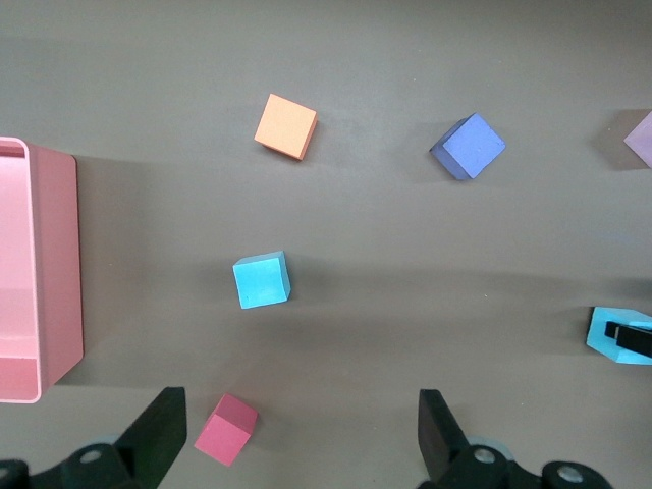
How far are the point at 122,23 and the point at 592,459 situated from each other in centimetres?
94.9

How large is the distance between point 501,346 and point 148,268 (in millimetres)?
538

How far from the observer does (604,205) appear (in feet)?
1.86

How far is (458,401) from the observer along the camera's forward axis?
608 millimetres

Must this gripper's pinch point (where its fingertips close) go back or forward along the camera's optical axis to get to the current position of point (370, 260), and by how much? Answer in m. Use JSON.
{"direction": "forward", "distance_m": 0.408}

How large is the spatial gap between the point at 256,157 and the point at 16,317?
0.42 meters

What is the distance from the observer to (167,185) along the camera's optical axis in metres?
0.55

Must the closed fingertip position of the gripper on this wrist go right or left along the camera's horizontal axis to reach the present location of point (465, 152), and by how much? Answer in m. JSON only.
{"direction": "right", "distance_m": 0.180}

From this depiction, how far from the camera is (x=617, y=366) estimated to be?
0.60 m

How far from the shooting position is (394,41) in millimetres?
528

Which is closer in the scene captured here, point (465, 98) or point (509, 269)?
point (465, 98)

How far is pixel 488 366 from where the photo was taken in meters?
0.60

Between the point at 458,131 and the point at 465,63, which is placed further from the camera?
the point at 465,63

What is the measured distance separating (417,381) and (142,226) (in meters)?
0.47

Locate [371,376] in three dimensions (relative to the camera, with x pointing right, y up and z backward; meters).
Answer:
(0.064, -0.194, -0.599)

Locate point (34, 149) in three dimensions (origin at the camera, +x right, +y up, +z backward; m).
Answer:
(-0.340, 0.115, -0.450)

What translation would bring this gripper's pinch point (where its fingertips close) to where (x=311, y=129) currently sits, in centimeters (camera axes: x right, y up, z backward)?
(-1.2, 21.1, -33.0)

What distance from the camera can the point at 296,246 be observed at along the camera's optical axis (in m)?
0.57

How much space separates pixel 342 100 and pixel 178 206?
27.2 cm

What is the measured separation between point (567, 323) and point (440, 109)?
372 millimetres

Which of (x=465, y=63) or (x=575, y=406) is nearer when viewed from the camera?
(x=465, y=63)

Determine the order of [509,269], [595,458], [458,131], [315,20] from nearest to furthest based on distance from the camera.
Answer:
[458,131] → [315,20] → [509,269] → [595,458]

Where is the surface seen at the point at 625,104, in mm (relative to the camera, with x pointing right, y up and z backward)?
(412, 201, -545)

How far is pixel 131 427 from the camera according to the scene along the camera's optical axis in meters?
0.12

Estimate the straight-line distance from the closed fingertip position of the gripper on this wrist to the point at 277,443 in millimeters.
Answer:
515

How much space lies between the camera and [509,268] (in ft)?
1.90

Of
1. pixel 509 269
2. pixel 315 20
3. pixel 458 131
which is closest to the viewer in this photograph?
pixel 458 131
